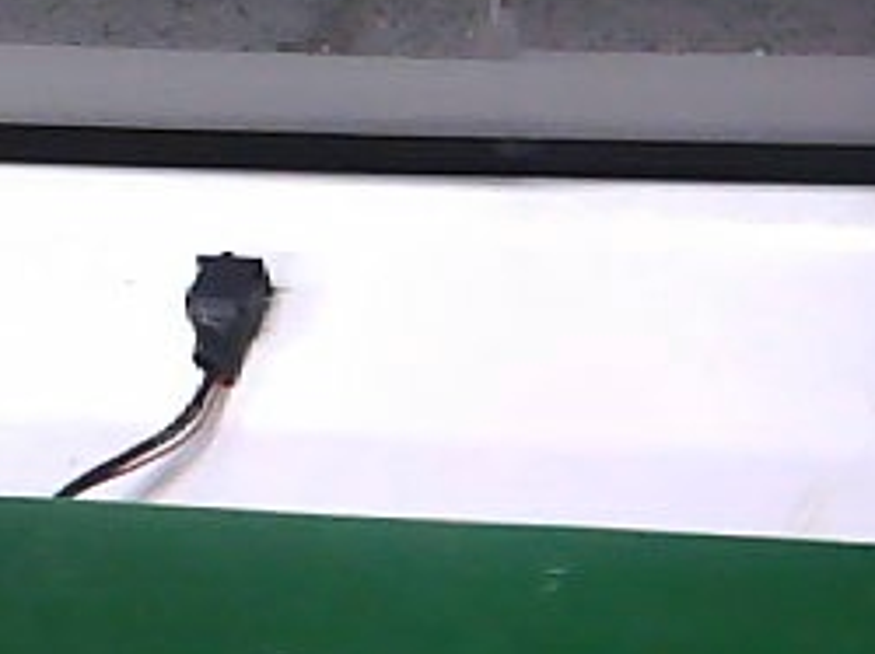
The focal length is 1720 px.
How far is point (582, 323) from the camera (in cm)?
50.1
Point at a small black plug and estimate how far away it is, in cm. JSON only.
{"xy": [232, 292], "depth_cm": 50.6}
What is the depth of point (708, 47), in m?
0.476
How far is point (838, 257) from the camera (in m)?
0.505
